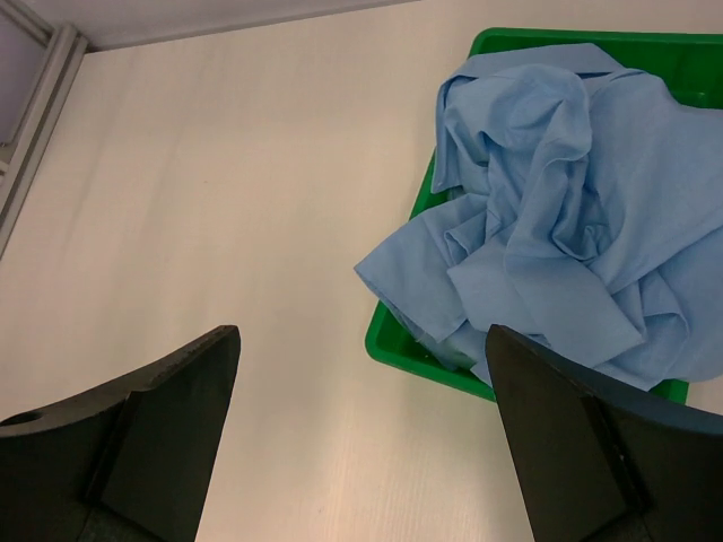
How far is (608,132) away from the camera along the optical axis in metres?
0.330

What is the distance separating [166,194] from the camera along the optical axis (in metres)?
0.620

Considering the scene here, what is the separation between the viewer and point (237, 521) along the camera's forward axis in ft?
1.453

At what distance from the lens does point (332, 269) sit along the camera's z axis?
19.66 inches

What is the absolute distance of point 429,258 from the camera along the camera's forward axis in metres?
0.397

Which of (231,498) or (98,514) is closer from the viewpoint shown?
(98,514)

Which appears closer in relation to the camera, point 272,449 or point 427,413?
point 427,413

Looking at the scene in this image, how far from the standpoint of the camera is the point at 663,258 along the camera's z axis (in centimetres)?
30.1

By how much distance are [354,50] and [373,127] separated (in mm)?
136

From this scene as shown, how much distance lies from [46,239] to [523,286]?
0.700 meters

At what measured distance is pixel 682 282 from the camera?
0.304 meters

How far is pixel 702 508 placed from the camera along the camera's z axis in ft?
0.190

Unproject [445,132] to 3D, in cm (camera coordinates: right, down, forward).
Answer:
(7.4, -13.4, 41.1)

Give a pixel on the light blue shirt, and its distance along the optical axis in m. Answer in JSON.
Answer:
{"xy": [542, 215], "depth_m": 0.330}

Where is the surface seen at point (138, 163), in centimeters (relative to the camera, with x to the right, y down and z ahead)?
(-34.3, -17.0, 66.2)

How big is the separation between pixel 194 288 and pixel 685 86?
1.894 feet

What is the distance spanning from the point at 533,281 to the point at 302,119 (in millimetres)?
393

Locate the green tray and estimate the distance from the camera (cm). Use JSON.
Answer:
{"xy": [393, 346], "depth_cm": 42.3}

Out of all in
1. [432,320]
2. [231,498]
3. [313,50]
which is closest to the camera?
[432,320]
